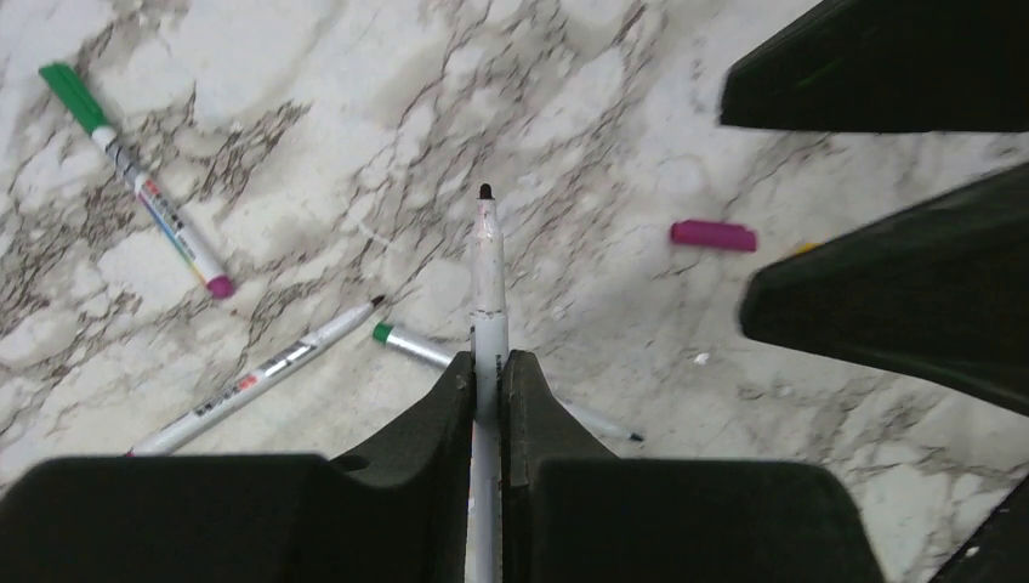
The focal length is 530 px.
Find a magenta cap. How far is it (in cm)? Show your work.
Location: (715, 237)
Opposite edges: (670, 229), (757, 240)
Size in the image = sqrt((757 - 670)^2 + (240 - 229)^2) = 88 px
Physical size: about 4.3 cm
Distance = focal length * physical size / size in the image = 530 * 4.3 / 88 = 25.9 cm
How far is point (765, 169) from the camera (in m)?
0.273
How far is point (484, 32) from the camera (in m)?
0.274
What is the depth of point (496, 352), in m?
0.135
